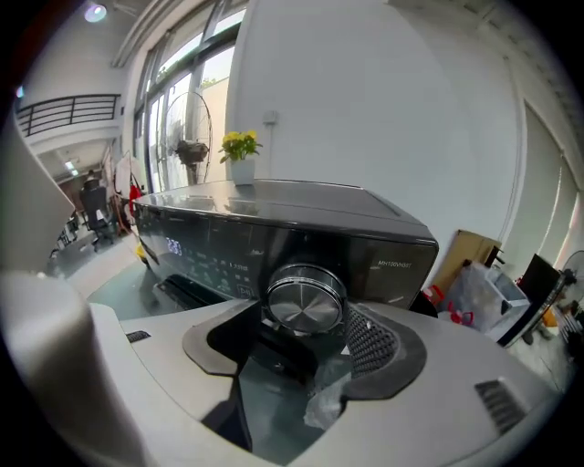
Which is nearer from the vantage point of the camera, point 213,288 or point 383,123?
point 213,288

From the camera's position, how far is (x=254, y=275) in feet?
0.386

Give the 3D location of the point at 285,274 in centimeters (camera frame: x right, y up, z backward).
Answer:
(-1.0, -3.1, -10.0)

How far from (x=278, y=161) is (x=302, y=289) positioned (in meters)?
0.885

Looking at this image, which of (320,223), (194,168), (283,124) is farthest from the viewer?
(194,168)

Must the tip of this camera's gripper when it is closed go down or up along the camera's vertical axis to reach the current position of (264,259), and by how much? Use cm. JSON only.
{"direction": "up", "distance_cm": 3.0}

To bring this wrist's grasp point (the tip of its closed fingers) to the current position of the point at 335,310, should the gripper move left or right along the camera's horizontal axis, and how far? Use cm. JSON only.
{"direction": "right", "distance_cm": 3.4}

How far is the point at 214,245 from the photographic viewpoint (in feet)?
0.394

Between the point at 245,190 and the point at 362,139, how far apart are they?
731 mm

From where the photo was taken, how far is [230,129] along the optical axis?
0.794 meters

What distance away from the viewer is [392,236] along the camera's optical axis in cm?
8.5

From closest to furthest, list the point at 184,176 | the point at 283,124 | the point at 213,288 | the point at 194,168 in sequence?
the point at 213,288 < the point at 283,124 < the point at 194,168 < the point at 184,176

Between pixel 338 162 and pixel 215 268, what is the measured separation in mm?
802

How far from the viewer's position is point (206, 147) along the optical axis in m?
0.795

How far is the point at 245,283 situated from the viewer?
124 mm

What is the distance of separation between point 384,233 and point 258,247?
3.73 inches

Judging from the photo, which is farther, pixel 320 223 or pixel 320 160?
pixel 320 160

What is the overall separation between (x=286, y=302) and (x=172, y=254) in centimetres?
17.8

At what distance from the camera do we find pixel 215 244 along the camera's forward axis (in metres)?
0.119

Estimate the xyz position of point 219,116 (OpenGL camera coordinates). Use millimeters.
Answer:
(-749, 1106, -975)

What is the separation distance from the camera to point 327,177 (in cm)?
77.5

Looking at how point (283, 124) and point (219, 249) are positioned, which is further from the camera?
point (283, 124)

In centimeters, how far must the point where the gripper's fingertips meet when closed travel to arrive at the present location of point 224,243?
7.4

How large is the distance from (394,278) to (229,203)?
17.1cm

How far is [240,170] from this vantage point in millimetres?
329

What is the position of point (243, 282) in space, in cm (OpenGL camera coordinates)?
(-5.3, -4.9, -12.4)

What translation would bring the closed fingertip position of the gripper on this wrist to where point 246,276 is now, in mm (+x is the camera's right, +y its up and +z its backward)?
(-41, 11, -14)
